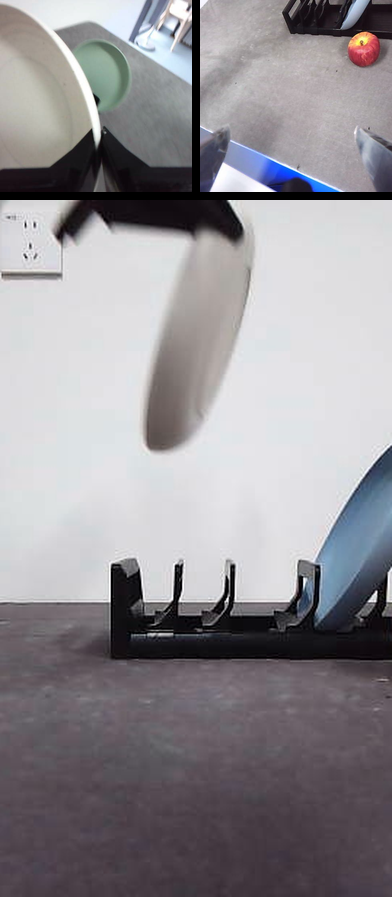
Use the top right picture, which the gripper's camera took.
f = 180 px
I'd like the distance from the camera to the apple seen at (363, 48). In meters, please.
That's 0.391 m.
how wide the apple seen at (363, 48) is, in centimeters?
I'd put it at 7.1 cm.
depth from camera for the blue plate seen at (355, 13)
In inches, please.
Looks like 15.6 in.
